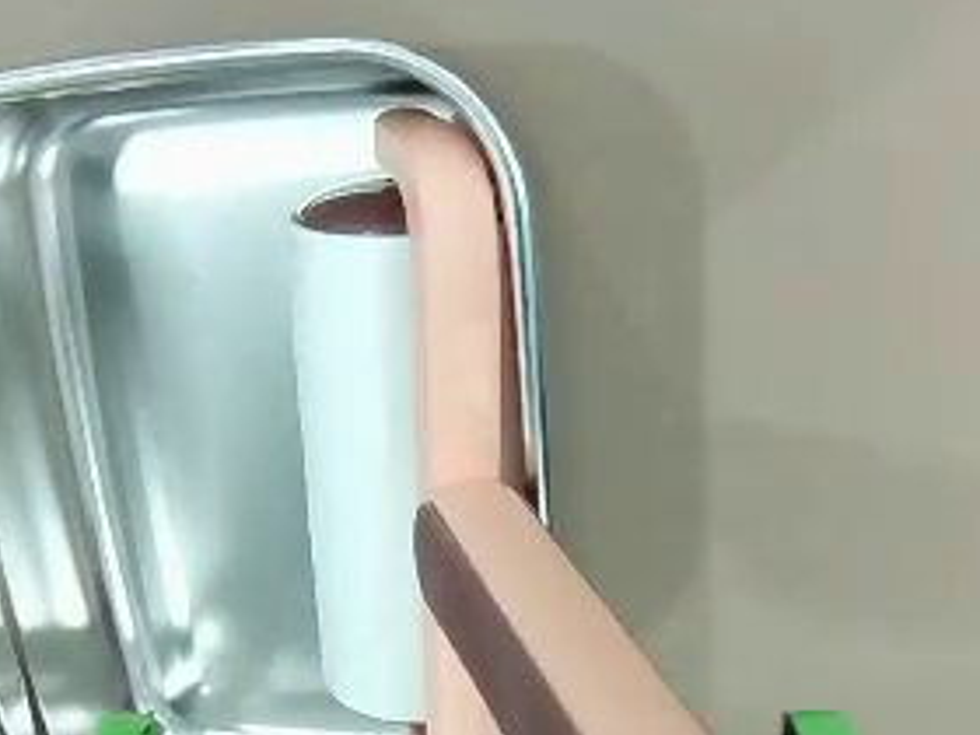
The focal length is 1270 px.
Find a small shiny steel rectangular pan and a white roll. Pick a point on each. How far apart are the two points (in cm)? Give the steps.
Small shiny steel rectangular pan: pixel (78, 222), depth ≈ 27.2 cm
White roll: pixel (348, 281), depth ≈ 21.8 cm
Offset across the image ≈ 7.2 cm
Depth offset = 27.2 − 21.8 = 5.4 cm
Straight-line distance = √(offset across the image² + depth offset²) = √(7.2² + 5.4²) = 9.0 cm
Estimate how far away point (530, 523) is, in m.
0.20
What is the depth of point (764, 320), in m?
0.26
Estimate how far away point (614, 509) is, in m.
0.28
